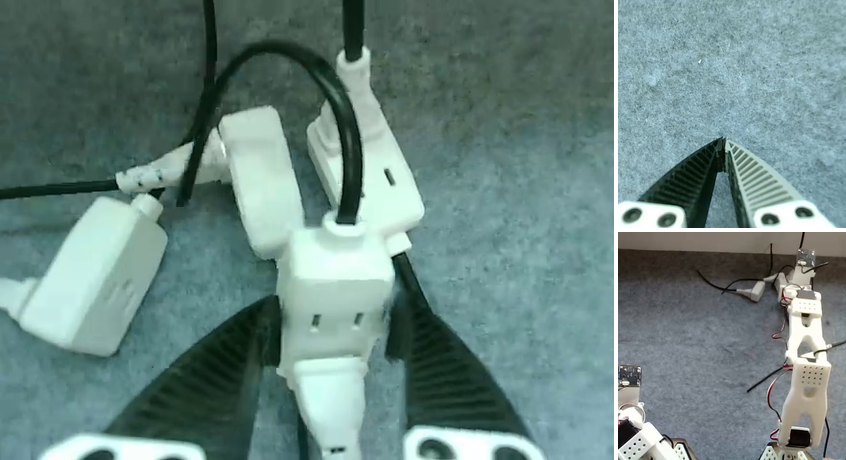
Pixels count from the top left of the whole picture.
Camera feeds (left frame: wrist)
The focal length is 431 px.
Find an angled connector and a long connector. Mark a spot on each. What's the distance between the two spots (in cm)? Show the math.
Angled connector: pixel (91, 273), depth ≈ 14.0 cm
Long connector: pixel (260, 183), depth ≈ 14.5 cm
Gap in the image plane ≈ 6.1 cm
Depth gap = 14.5 - 14.0 = 0.5 cm
Total distance = √(gap in the image plane² + depth gap²) = √(6.1² + 0.5²) = 6.1 cm
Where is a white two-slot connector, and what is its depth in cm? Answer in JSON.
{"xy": [336, 273], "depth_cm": 11.1}
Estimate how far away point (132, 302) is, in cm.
15.6
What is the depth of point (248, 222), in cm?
14.3
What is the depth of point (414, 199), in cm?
15.9
